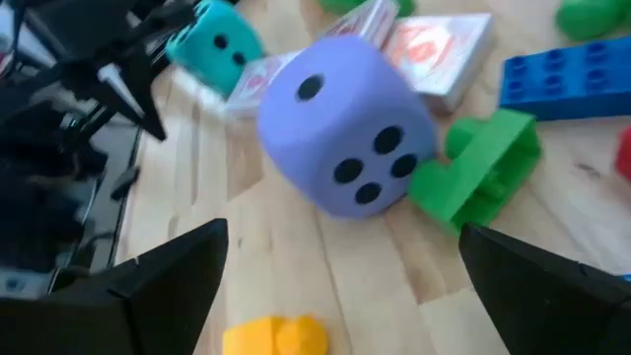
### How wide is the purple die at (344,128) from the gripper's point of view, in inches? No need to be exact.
About 3 in.

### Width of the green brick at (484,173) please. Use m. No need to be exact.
About 0.04 m.

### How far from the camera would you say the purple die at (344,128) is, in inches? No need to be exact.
About 6 in.

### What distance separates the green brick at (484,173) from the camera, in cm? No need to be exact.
About 15 cm.

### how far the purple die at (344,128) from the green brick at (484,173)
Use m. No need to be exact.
About 0.07 m.

